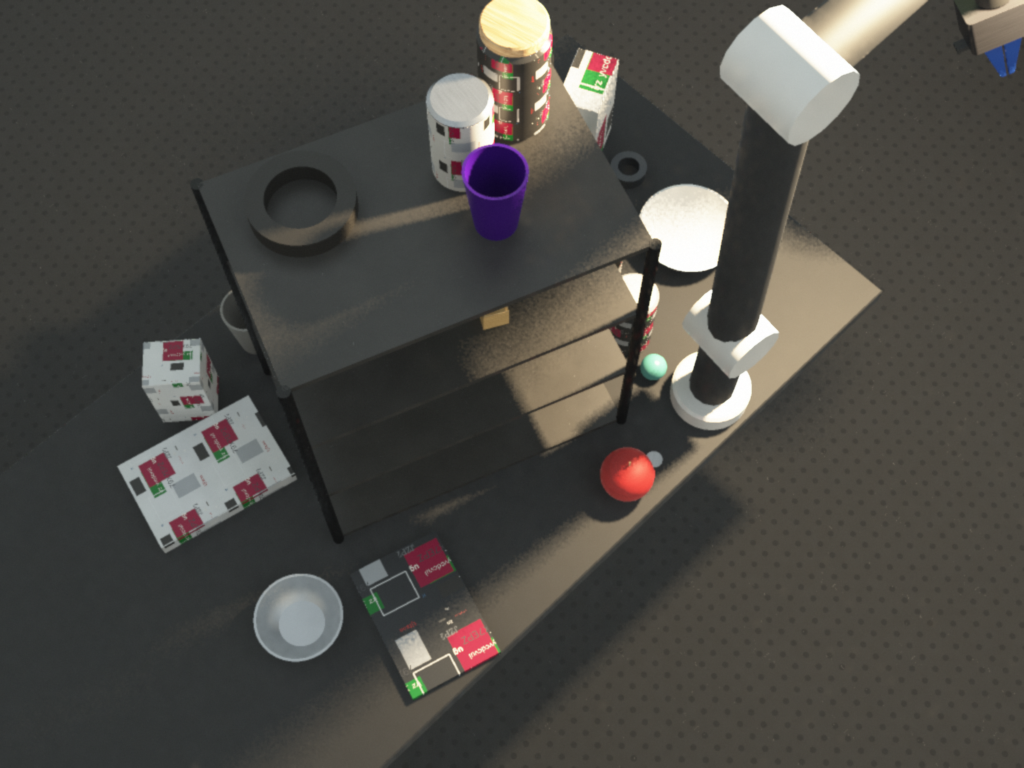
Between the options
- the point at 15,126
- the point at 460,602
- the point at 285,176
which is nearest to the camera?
the point at 285,176

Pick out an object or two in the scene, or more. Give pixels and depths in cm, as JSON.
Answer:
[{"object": "bowl", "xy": [298, 617], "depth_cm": 167.0}, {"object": "cup", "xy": [495, 180], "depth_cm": 135.2}]

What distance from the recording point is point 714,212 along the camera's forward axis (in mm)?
1904

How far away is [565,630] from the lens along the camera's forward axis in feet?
8.122

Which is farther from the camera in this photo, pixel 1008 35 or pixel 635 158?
pixel 635 158

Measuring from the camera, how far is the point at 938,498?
258.7 centimetres

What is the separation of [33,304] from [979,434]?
6.425ft

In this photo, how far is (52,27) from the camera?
3.068 m

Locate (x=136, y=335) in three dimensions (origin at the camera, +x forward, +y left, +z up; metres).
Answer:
(2.733, 0.777, 0.100)

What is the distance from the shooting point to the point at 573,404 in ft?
5.870

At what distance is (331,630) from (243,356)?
0.415 m

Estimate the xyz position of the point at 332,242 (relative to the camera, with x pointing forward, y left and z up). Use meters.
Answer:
(1.355, 0.184, 0.145)

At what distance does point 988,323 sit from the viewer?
108.21 inches

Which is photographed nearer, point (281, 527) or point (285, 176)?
point (285, 176)

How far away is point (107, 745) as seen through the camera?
1607 millimetres

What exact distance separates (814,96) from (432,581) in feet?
2.777

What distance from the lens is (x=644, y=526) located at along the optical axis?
256.2 centimetres

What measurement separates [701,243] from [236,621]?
83.1 centimetres
